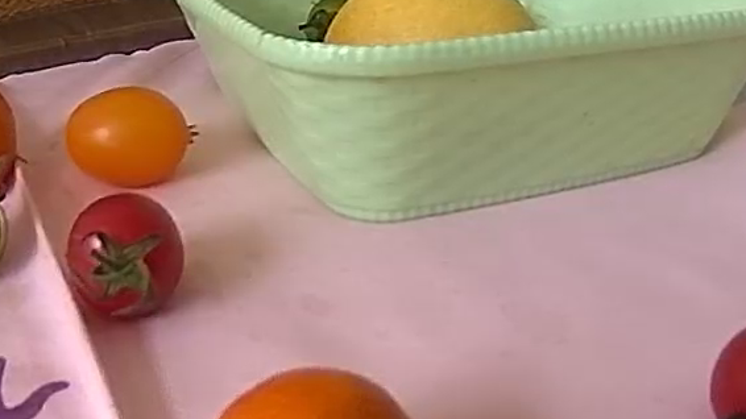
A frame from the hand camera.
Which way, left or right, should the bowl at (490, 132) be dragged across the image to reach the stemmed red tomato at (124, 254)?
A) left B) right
A) left
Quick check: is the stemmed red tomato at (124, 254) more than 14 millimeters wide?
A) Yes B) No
A) Yes
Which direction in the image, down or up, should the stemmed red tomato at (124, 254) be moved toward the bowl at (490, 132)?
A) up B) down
A) up
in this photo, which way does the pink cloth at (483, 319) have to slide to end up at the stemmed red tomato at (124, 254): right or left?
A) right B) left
B) left
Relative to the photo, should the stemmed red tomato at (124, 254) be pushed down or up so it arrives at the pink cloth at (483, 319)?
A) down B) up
A) down
